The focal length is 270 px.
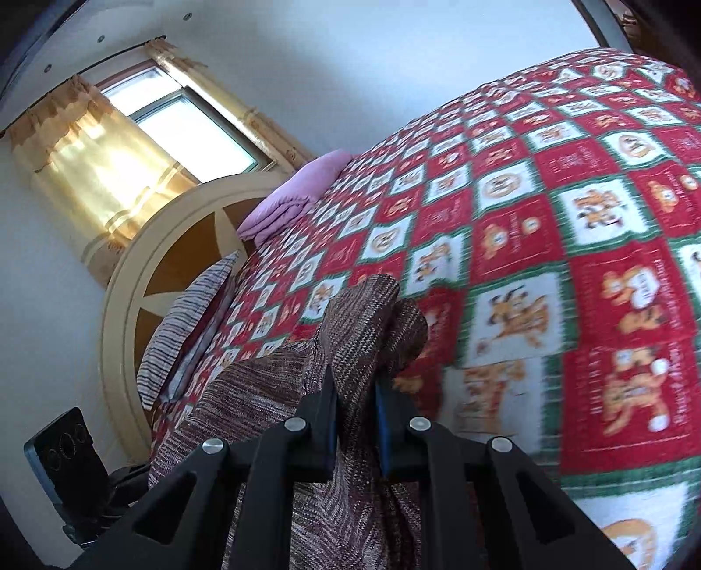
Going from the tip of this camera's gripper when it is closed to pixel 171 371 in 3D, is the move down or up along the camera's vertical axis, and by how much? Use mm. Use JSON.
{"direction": "down", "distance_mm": 170}

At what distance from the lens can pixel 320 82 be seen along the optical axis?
59.00 inches

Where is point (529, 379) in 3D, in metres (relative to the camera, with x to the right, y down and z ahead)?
(0.104, 0.046, 0.129)

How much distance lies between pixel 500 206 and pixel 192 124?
1.980 metres

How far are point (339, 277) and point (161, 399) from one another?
25.83 inches

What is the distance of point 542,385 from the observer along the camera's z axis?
12.0 centimetres

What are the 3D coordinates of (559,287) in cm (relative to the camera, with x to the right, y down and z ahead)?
(14.3, -0.9, 14.6)

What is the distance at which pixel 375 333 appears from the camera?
0.109 meters

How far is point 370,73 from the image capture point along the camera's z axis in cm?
137.2

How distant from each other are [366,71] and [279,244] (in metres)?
1.491

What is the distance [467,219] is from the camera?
27.5 centimetres

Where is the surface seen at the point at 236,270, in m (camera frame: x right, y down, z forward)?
(-0.565, -0.151, 1.230)

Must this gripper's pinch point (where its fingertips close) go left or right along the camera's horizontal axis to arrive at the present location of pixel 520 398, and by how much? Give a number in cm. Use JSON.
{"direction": "right", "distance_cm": 9.6}

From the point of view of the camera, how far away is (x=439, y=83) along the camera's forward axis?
1292 mm

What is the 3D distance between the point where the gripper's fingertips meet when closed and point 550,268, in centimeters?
16.2

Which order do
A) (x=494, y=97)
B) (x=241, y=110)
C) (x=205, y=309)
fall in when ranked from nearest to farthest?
1. (x=494, y=97)
2. (x=205, y=309)
3. (x=241, y=110)

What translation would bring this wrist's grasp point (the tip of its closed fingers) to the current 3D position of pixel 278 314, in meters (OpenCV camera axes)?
(-0.140, -0.013, 0.365)

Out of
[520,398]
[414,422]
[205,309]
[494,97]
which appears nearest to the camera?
[414,422]

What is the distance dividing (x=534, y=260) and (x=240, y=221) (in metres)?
1.431

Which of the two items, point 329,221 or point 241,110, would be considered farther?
point 241,110

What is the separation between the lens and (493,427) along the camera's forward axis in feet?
0.414

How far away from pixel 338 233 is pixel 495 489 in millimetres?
520

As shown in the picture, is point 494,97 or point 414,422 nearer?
point 414,422

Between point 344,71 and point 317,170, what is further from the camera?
point 344,71

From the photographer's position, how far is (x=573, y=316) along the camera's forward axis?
127mm

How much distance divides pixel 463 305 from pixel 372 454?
0.154m

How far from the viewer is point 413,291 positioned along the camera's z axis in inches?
10.47
